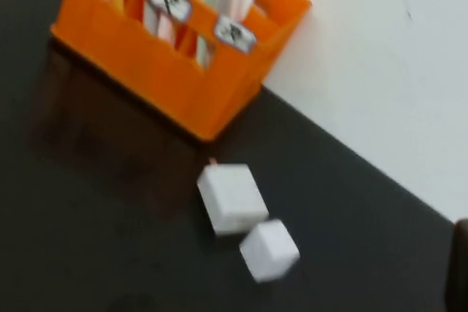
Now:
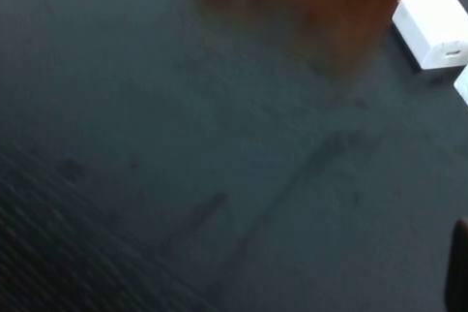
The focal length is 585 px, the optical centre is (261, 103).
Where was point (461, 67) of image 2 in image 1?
[246, 233]
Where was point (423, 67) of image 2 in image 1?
[215, 230]
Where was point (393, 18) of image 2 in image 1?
[197, 182]
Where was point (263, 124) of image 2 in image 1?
[59, 283]
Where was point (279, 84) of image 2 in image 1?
[83, 243]
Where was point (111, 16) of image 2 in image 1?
out of view
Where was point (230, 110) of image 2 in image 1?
[29, 269]
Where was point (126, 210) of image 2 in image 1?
out of view
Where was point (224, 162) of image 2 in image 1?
out of view
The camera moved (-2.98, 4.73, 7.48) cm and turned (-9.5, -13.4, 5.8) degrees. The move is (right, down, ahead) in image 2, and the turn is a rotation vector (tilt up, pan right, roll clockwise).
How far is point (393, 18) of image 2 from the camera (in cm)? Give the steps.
Match in image 1: (197, 182)
Lens distortion: small
Without the rotation = (197, 182) rotated by (9.5, 13.4, -5.8) degrees = (338, 83)
Parallax in y = 83 - 18 = 65 px
Pixels from centre = 83 - 103 = -20 px
Depth = (focal length * move down - pixels from centre * move ahead) / parallax = (585 * 4.73 - (-20) * 7.48) / 65 = (2767.05 - (-149.6)) / 65 = 2916.65 / 65 = 44.9 cm
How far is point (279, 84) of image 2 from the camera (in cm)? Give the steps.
Match in image 1: (83, 243)
Lens distortion: small
Without the rotation = (83, 243) rotated by (9.5, 13.4, -5.8) degrees = (237, 149)
Parallax in y = 149 - 84 = 65 px
Pixels from centre = 149 - 103 = 46 px
Depth = (focal length * move down - pixels from centre * move ahead) / parallax = (585 * 4.73 - 46 * 7.48) / 65 = (2767.05 - 344.08) / 65 = 2422.97 / 65 = 37.3 cm
